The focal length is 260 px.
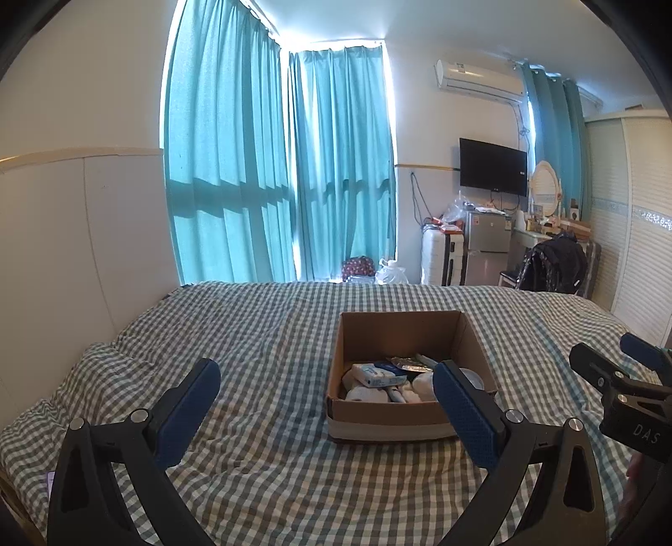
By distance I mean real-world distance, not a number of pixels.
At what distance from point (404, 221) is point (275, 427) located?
212.8 centimetres

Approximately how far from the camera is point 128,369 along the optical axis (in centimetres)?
40.1

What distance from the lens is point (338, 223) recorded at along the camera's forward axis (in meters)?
2.37

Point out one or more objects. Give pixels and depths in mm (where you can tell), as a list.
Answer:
- suitcase (441, 258): 1793 mm
- checked bedspread (268, 336): 533 mm
- tissue pack (378, 375): 345 mm
- open cardboard box (403, 413): 267 mm
- foil packet (408, 365): 397 mm
- black jacket (551, 263)

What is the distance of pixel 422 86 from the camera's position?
165.2cm

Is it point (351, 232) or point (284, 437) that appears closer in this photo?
point (284, 437)

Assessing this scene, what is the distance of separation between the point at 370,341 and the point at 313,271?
2.11 metres

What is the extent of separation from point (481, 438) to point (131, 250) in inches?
32.27

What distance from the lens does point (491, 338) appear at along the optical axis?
1.492 feet

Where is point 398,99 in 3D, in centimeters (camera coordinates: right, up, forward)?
(62.5, 164.6, 175.6)

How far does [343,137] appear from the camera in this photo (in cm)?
206.3

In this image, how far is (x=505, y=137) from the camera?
1634mm

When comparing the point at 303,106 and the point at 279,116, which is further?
the point at 303,106

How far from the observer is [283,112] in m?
1.87

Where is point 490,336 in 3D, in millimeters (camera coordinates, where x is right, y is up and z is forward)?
(348, -103, 463)

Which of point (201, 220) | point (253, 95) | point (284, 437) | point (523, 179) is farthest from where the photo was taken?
point (523, 179)

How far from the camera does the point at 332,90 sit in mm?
1871

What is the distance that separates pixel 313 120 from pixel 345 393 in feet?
7.72
